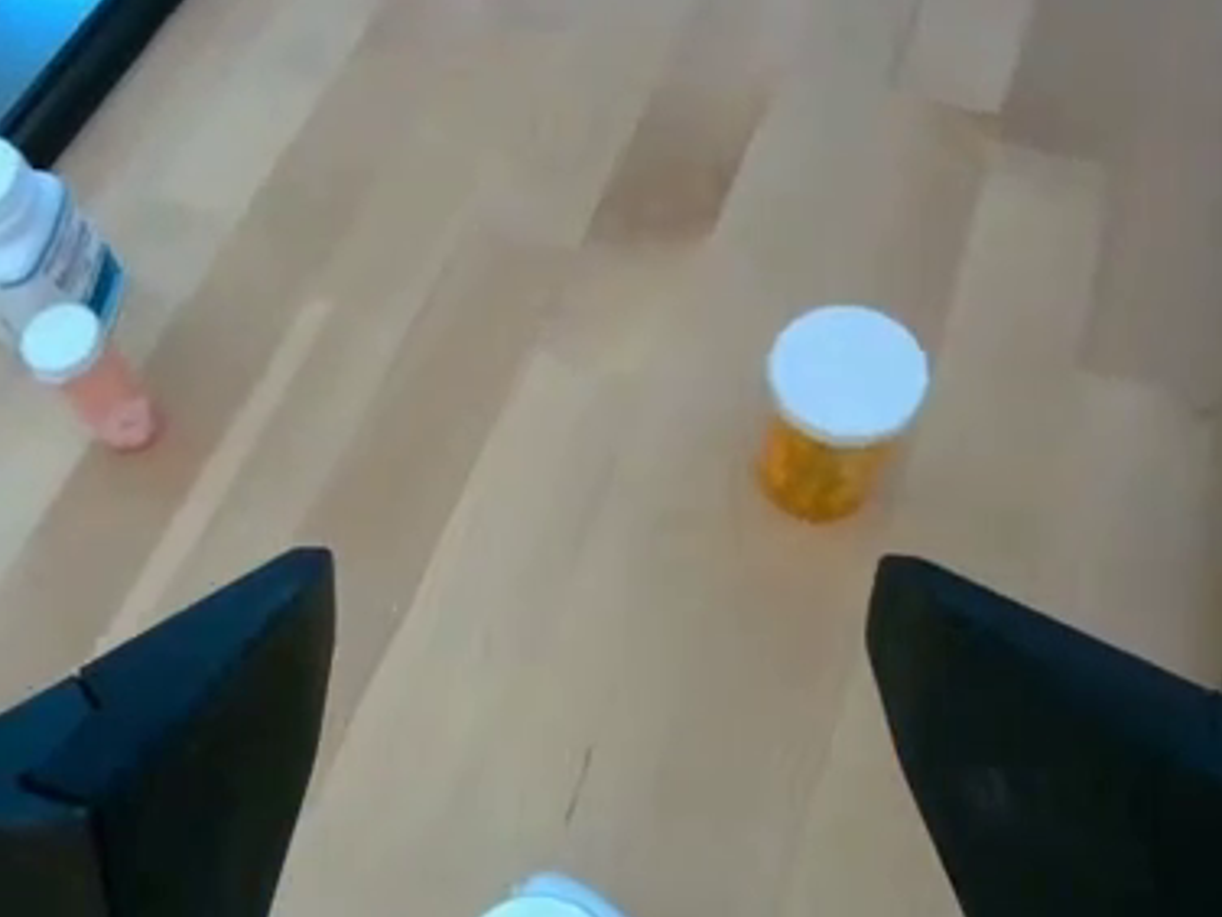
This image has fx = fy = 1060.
For a two-finger grasp, how wide is the white cap at pixel 843,362?
[A] 0.05 metres
[B] 0.03 metres
[C] 0.07 metres
A
Where along the depth axis is the white cap at pixel 843,362, counting from the camera?
[A] 0.06 metres
[B] 0.10 metres
[C] 0.31 metres
[D] 0.18 metres
C
Not the pixel distance, the real one: how far is the small white bottle at pixel 27,258 from the white cap at pixel 843,362?
[A] 0.28 metres
[B] 0.15 metres
A
